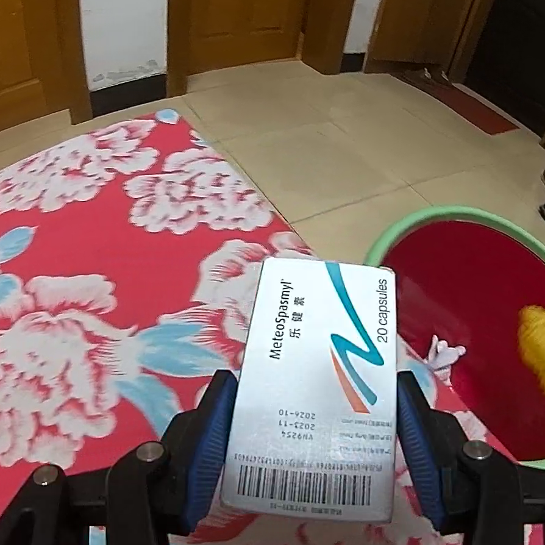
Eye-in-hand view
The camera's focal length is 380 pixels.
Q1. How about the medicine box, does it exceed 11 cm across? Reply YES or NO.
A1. NO

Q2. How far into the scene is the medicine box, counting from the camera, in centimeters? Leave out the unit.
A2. 11.0

